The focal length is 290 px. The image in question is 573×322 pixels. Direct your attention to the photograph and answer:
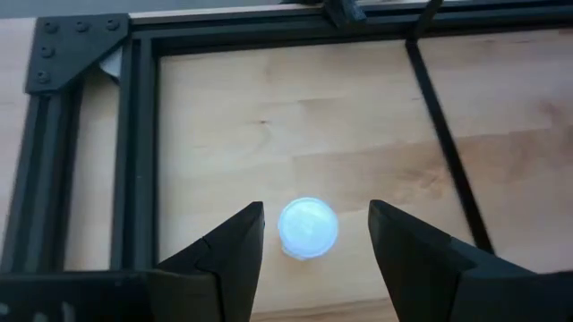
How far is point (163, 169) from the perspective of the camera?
192mm

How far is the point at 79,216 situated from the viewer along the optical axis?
177 millimetres

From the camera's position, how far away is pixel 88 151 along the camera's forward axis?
0.192 meters

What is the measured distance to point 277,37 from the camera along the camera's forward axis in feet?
0.749

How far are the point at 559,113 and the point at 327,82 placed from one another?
189 millimetres

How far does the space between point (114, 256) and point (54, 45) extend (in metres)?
0.152

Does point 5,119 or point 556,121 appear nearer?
point 5,119

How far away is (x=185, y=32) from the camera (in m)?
0.215

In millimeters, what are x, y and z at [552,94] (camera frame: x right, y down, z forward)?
(218, -58, 237)

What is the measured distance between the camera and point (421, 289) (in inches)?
2.81

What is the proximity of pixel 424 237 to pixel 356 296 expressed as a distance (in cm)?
11.8

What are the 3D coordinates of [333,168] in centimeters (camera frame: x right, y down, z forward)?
(3.0, 0.3, 20.1)

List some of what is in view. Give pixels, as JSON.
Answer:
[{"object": "white cap", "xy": [309, 229]}]

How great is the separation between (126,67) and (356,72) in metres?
0.170

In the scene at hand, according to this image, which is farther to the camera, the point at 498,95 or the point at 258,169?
the point at 498,95

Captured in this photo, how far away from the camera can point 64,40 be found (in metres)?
0.198

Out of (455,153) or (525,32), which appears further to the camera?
(525,32)

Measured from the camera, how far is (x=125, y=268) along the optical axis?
15.9 centimetres
